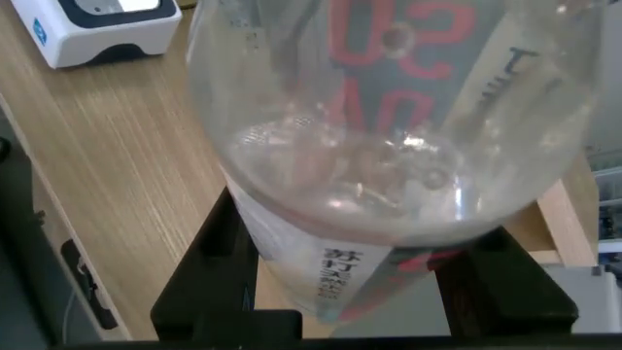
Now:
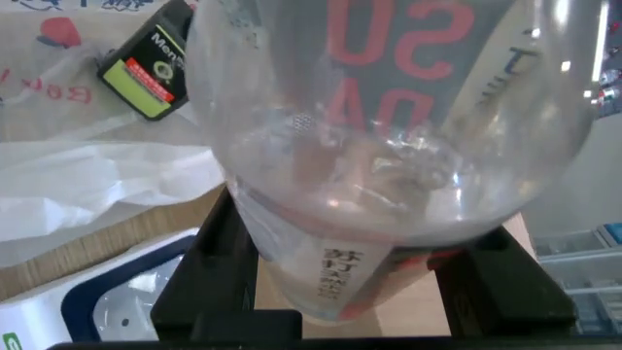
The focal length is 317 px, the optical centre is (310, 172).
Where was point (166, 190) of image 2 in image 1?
out of view
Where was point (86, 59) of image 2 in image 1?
out of view
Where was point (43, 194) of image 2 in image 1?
out of view
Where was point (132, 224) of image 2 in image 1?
out of view
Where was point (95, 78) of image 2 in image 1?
out of view
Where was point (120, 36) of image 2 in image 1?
out of view
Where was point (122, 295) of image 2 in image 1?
out of view
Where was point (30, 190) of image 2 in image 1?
out of view
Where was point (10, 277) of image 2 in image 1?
out of view
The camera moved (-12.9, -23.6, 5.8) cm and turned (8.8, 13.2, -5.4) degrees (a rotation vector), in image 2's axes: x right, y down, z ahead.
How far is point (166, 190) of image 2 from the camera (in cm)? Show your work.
Same point in image 1: out of view, so can't triangulate
Depth ≈ 23.3 cm
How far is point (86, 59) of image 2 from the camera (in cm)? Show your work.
Same point in image 1: out of view, so can't triangulate
Depth ≈ 25.7 cm
